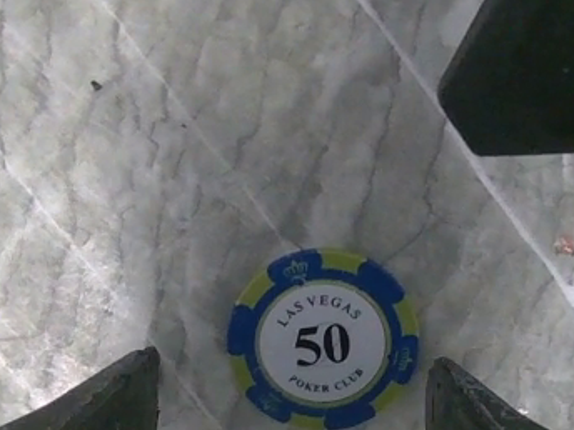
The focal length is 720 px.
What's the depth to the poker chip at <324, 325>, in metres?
0.152
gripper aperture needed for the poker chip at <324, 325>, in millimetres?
40
